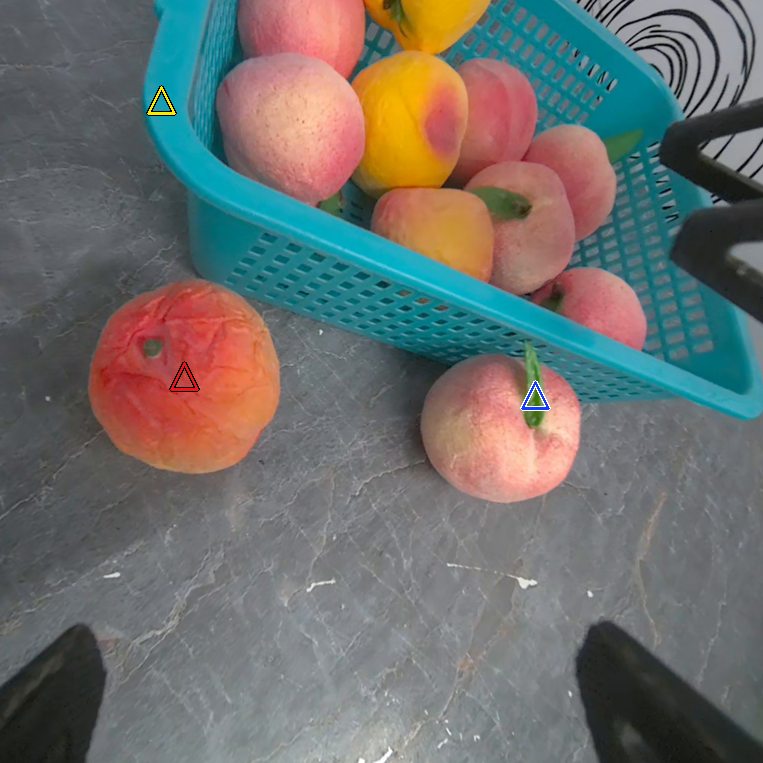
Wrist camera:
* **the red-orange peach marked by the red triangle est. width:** 6.9 cm
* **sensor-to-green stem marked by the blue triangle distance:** 24.8 cm
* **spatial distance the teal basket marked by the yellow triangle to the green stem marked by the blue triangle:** 19.9 cm
